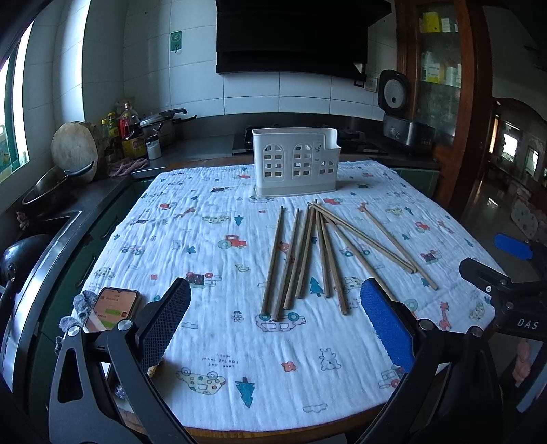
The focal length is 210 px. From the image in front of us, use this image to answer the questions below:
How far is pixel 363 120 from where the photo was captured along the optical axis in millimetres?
1218

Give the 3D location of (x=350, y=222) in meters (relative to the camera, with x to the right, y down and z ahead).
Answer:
(0.139, 0.003, 0.379)

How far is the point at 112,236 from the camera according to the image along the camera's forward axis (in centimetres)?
33.5

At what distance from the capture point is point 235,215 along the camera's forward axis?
1.300 feet

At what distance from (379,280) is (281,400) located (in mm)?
198

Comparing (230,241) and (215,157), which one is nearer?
(230,241)

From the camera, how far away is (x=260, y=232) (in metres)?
0.355

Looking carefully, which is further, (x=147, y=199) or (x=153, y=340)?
(x=147, y=199)

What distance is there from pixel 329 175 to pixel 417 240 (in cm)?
24.3

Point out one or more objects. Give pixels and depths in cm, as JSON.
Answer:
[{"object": "lit orange screen", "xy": [111, 307], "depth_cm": 19.7}]

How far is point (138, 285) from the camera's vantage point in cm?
24.7

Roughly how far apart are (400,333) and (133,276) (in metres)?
0.331

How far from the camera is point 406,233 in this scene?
1.144 feet

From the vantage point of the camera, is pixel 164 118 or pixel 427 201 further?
pixel 164 118

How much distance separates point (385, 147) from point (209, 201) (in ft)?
3.279

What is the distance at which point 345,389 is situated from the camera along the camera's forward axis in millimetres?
147

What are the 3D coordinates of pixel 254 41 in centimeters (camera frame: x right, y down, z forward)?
(-11.2, -94.9, 81.3)

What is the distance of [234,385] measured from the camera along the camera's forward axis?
154 mm
